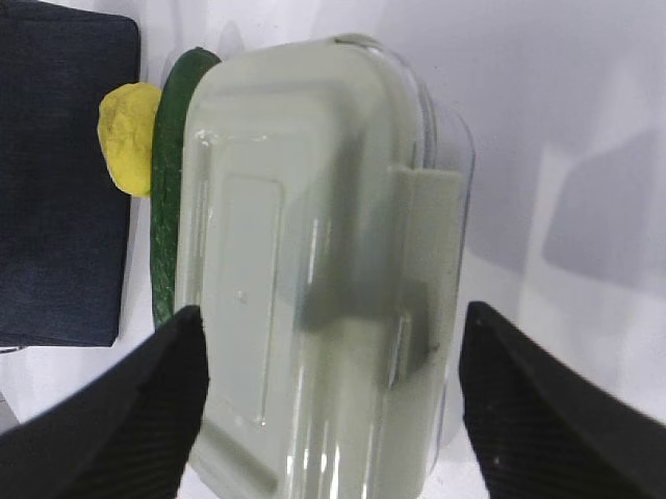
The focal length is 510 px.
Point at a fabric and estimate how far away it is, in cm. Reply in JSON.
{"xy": [66, 57], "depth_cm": 30.5}
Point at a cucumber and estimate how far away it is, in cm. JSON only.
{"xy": [193, 64], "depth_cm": 23.9}
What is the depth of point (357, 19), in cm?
20.0
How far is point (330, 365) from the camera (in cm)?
12.4
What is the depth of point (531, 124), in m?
0.15
